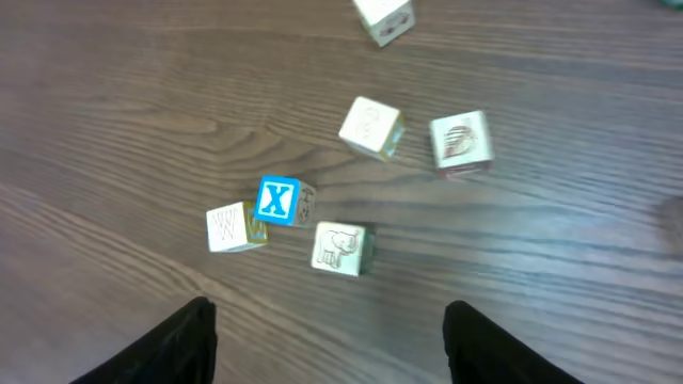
the move, not forward, that aims the claw at the letter cube at (x=374, y=128)? Report lengths in cm. A rough figure will do. Say it as you would aloud.
Answer: Two centimetres to the right, then two centimetres up
What is the forward (approach-axis) distance from the jaw tips to the elephant cube at (x=345, y=240)? Report lengths in cm. A rough figure will do. Say it as you would aloud.
Answer: Eleven centimetres
How far forward until the jaws are level with the letter cube at (x=374, y=128)? Report lengths in cm. A rough figure will do. Say it as you would aloud.
Answer: Fourteen centimetres
With a tolerance of 1.9 centimetres, is the gripper pointed at the elephant cube at (x=345, y=240)?
Answer: No
